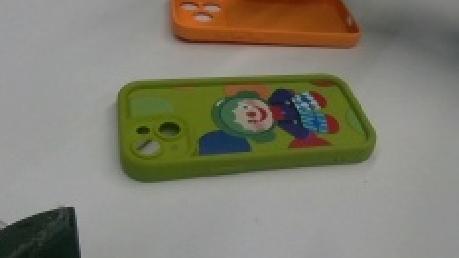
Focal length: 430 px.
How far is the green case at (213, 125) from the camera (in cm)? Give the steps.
Real size ≈ 14.9 cm
Edge pixels: (119, 133), (362, 115)
Apparent size = sqrt((362 - 119)^2 + (133 - 115)^2) = 244 px
Depth = focal length * real size / apparent size = 430 * 14.9 / 244 = 26.3 cm
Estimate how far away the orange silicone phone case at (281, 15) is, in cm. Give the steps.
Real size ≈ 15.4 cm
Edge pixels: (171, 11), (354, 19)
Apparent size = sqrt((354 - 171)^2 + (19 - 11)^2) = 183 px
Depth = focal length * real size / apparent size = 430 * 15.4 / 183 = 36.2 cm
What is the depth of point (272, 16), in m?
0.36
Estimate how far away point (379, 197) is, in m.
0.25
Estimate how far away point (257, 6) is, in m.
0.37
